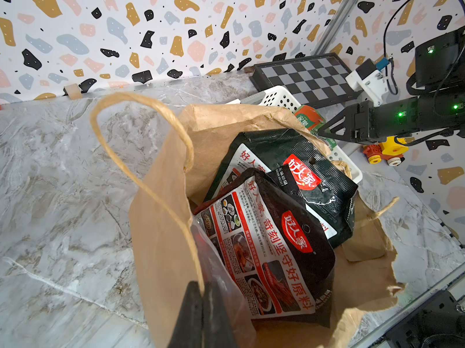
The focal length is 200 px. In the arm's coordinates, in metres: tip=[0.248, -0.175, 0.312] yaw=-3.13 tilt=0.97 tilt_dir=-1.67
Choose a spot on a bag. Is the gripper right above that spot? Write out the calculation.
Bag: pixel (207, 127)
Spot straight below the gripper: (178, 293)
Gap right in the picture: about 0.010 m
Gap up in the picture: about 0.141 m
Picture right, in the arm's axes = (cos(yaw), sin(yaw)) = (cos(-3.13), sin(-3.13)) = (-1.000, -0.012)
Picture up, in the arm's axes = (-sin(yaw), cos(yaw)) = (0.012, -1.000)
Move = gap right * picture right + gap up * picture up = 0.010 * (-1.000, -0.012) + 0.141 * (0.012, -1.000) = (-0.008, -0.141) m
New position = tip + move = (0.248, -0.175) + (-0.008, -0.141) = (0.240, -0.316) m
Length of the move = sqrt((-0.008)^2 + (-0.141)^2) = 0.141 m
Lined up (within 0.02 m)? 0.141 >= 0.02, so no
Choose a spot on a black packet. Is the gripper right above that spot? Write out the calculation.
Black packet: pixel (275, 145)
Spot straight below the gripper: (178, 293)
Gap right in the picture: about 0.102 m
Gap up in the picture: about 0.153 m
Picture right, in the arm's axes = (cos(yaw), sin(yaw)) = (cos(-3.13), sin(-3.13)) = (-1.000, -0.012)
Picture up, in the arm's axes = (-sin(yaw), cos(yaw)) = (0.012, -1.000)
Move = gap right * picture right + gap up * picture up = 0.102 * (-1.000, -0.012) + 0.153 * (0.012, -1.000) = (-0.100, -0.154) m
New position = tip + move = (0.248, -0.175) + (-0.100, -0.154) = (0.148, -0.329) m
Length of the move = sqrt((-0.100)^2 + (-0.154)^2) = 0.184 m
Lined up (within 0.02 m)? 0.184 >= 0.02, so no
